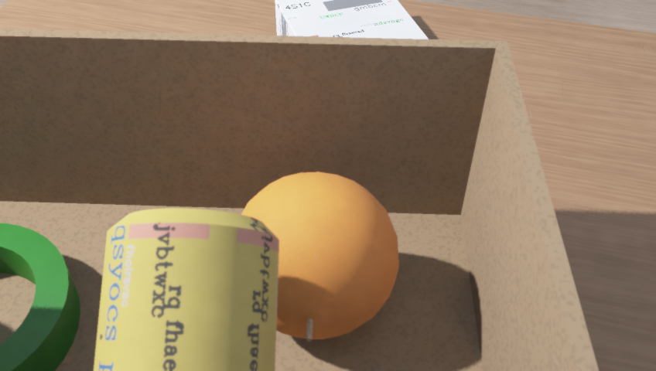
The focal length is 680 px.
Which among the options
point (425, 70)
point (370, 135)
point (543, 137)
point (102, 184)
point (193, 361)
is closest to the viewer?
point (193, 361)

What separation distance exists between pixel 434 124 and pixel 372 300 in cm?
10.5

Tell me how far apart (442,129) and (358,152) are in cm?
4.7

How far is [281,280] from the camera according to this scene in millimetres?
293

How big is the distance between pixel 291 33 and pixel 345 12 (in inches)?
1.79

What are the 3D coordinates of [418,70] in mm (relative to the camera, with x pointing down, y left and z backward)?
(-57, -45, -334)

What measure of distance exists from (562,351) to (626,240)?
0.682 ft

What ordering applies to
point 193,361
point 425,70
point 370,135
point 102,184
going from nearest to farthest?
point 193,361, point 425,70, point 370,135, point 102,184

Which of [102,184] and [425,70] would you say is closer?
[425,70]

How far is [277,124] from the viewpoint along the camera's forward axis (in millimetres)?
362

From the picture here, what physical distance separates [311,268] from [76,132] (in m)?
0.167

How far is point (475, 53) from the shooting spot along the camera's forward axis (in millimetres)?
326

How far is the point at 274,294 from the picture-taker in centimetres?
24.1

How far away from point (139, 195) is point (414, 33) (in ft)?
0.743

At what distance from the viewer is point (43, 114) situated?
362 mm

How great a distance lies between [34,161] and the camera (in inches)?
15.25

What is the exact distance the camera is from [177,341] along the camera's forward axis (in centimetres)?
21.3

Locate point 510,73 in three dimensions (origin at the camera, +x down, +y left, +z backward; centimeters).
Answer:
(-5.1, -8.3, -30.9)

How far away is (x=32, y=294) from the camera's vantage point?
363 mm

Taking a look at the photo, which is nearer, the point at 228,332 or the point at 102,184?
the point at 228,332

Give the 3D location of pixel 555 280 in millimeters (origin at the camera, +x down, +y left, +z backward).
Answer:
(31, -75, -225)

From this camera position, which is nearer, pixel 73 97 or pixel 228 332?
pixel 228 332

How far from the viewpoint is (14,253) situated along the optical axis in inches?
13.96
